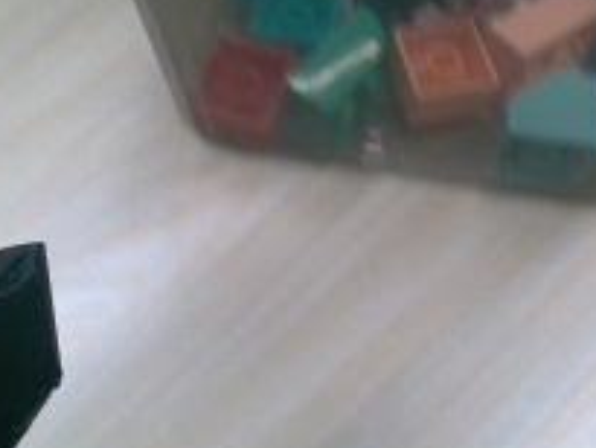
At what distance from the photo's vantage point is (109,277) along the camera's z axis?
0.23 m

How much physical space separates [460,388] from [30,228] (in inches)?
6.44

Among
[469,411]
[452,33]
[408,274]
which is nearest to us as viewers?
[452,33]

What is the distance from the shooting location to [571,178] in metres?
0.23

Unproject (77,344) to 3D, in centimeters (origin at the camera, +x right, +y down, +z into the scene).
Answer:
(-7.5, 4.1, 21.3)

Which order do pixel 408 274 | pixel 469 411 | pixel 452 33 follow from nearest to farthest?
1. pixel 452 33
2. pixel 469 411
3. pixel 408 274

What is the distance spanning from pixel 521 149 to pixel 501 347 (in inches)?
2.65

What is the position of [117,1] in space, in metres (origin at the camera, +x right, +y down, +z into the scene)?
(-0.081, -0.100, 0.285)

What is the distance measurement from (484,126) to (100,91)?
15.5 cm

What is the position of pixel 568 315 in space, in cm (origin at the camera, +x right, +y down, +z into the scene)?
(9.5, 3.2, 22.0)

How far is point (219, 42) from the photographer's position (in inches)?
7.35

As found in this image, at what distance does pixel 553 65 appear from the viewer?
169mm

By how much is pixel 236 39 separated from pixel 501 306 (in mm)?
127

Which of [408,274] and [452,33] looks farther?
[408,274]

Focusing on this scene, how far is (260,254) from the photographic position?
229mm

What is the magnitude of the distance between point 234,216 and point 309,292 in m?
0.04

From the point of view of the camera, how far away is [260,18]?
0.17m

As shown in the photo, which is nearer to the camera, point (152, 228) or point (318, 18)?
point (318, 18)

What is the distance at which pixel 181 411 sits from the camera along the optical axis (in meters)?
0.20

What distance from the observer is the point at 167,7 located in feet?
0.59

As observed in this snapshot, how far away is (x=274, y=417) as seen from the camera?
0.20 metres

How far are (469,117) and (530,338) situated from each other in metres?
0.08

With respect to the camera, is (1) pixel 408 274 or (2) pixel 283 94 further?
(1) pixel 408 274
